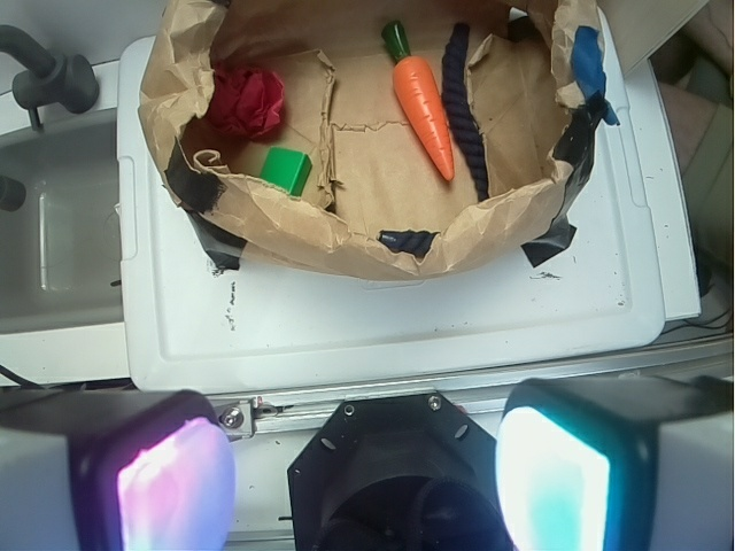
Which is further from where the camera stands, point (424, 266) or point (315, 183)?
point (315, 183)

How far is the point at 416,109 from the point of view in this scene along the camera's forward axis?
0.264 meters

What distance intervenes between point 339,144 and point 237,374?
0.184 m

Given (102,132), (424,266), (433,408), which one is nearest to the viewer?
(424,266)

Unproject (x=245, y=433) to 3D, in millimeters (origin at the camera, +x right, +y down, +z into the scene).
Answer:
(-76, 110, 272)

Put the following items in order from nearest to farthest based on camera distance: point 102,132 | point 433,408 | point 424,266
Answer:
point 424,266
point 433,408
point 102,132

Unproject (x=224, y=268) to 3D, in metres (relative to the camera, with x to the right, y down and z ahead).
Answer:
(-0.091, -0.010, 0.277)

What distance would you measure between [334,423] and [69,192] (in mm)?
348

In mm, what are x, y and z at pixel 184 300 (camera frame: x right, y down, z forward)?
(-122, 14, 278)

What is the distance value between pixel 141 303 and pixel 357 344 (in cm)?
16.4

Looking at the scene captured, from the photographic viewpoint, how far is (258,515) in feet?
0.907

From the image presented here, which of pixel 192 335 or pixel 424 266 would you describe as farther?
pixel 192 335

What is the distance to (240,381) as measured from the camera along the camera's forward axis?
10.71 inches

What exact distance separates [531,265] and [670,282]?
108 mm

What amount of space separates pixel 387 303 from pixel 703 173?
0.893ft

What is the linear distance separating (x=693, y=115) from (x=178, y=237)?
42.0cm

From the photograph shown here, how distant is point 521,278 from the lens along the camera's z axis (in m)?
0.269

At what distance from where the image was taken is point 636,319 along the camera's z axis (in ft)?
0.861

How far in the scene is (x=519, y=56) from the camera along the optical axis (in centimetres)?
27.0

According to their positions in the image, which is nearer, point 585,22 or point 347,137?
point 585,22

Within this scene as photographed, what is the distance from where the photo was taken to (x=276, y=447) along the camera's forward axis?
279 mm

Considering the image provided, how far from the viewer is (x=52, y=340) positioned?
31.0cm

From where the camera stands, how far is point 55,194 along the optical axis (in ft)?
1.204
